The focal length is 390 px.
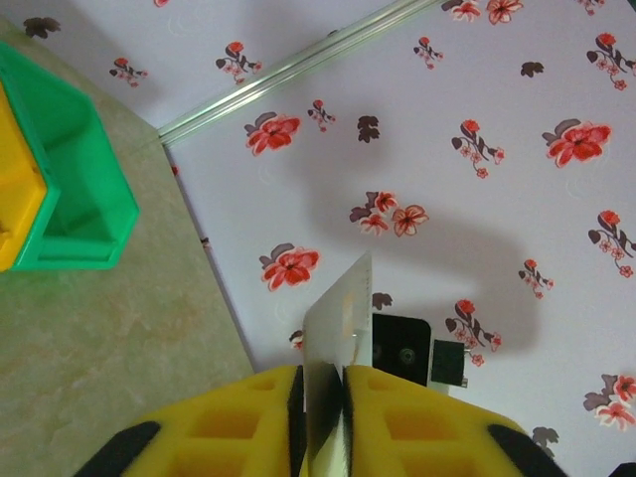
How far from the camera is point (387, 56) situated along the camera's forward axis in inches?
31.00

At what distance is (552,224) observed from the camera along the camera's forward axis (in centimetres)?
69.7

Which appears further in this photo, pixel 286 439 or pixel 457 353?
pixel 457 353

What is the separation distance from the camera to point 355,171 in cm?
76.5

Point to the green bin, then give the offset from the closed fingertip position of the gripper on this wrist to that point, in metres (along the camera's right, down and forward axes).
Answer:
[71,200], offset (-0.257, -0.069, 0.306)

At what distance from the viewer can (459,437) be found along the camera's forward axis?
2.41 inches

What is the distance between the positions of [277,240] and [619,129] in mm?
663

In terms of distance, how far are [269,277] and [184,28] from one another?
1.475 feet

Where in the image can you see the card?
(340,313)

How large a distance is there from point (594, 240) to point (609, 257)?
0.037m

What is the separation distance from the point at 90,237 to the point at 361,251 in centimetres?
46.7

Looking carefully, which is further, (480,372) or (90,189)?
(480,372)

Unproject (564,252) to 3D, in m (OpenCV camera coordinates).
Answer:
(0.438, 0.026, 0.686)

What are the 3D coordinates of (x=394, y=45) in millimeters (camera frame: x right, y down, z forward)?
(154, -392, 788)

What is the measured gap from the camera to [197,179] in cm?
81.3

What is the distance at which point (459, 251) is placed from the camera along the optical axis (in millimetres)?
714

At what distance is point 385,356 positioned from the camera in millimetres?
210

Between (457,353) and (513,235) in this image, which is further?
(513,235)

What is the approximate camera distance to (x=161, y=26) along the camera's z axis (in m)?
0.590
